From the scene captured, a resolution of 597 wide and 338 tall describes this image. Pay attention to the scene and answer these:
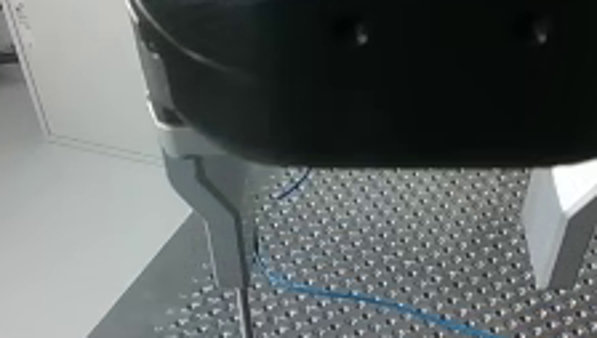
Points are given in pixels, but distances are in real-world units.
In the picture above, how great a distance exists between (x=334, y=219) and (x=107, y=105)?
4.373 feet

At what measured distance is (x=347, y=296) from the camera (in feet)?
2.15

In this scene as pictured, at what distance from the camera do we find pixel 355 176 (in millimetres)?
805

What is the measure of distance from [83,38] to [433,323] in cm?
144.0

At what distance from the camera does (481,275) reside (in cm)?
68.1

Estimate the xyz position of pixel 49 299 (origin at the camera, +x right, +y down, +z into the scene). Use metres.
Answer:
(-0.515, 0.271, 1.689)

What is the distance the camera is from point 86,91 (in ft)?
6.50

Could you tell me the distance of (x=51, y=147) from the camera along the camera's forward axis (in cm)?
214.1

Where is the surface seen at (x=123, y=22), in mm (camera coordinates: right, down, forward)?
(-379, -318, 1804)

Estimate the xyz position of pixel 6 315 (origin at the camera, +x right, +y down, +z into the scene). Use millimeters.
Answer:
(-591, 298, 1659)

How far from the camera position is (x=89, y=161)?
2.08 m

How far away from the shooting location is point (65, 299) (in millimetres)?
1687

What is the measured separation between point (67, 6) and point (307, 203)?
4.098ft

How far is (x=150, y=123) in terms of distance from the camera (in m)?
1.96

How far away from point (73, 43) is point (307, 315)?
1412mm

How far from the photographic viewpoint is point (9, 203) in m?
1.96
